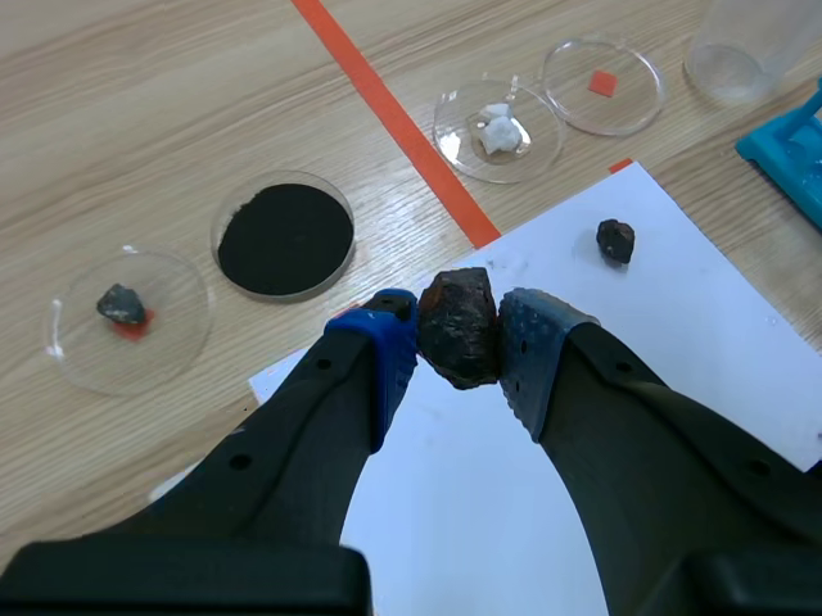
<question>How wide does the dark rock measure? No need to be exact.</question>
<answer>22 mm</answer>
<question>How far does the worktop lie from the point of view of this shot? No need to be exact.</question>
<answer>352 mm</answer>
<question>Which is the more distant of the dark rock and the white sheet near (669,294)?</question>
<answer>the white sheet</answer>
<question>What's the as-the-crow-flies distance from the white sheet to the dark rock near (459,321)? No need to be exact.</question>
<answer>231 mm</answer>
